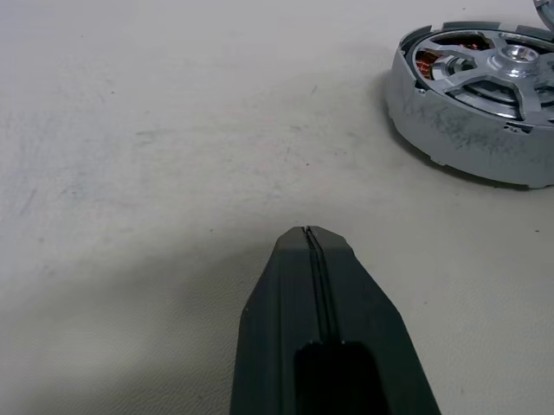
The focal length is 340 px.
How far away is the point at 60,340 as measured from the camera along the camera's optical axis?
90mm

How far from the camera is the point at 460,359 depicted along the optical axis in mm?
90

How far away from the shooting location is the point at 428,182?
13.3 centimetres

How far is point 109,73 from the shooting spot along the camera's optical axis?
0.607 ft

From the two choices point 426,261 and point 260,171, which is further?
point 260,171

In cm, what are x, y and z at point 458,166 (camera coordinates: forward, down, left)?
(13.4, -1.7, -7.1)

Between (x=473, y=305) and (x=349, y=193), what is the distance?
0.054m

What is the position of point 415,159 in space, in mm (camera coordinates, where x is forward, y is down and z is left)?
(142, -21, -58)

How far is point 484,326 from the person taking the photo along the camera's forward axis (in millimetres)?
96

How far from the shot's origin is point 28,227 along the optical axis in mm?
115

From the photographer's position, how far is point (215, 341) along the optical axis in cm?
9.1

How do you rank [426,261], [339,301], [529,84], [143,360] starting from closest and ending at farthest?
[339,301] → [143,360] → [426,261] → [529,84]

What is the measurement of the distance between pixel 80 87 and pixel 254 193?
12.0 centimetres

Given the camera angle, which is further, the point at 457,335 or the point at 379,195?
the point at 379,195

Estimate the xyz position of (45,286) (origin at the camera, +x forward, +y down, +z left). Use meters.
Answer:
(0.101, 0.023, 0.069)

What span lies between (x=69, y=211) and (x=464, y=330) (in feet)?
0.435

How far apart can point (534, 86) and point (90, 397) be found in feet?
0.601

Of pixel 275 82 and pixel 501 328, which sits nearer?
pixel 501 328

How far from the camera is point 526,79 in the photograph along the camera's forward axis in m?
0.136

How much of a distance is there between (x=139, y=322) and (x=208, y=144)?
0.258 feet

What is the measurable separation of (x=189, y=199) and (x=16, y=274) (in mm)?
57

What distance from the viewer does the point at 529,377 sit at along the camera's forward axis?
0.087m

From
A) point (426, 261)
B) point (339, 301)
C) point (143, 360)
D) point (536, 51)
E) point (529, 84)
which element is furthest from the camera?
point (536, 51)
